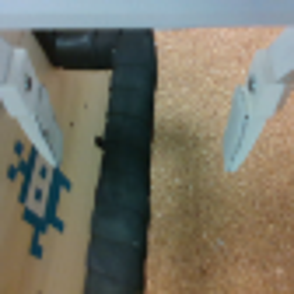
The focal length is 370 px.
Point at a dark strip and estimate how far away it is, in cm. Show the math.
Pixel: (124, 166)
Opposite edges: (104, 159), (150, 164)
Apparent span = √((150 − 104)² + (164 − 159)²) = 46 px
Real span ≈ 2.4 cm
Distance = focal length × real span ÷ apparent span = 370 × 2.4 ÷ 46 = 19.3 cm
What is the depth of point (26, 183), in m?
0.220
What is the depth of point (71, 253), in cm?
27.0
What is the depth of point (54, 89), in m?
0.263
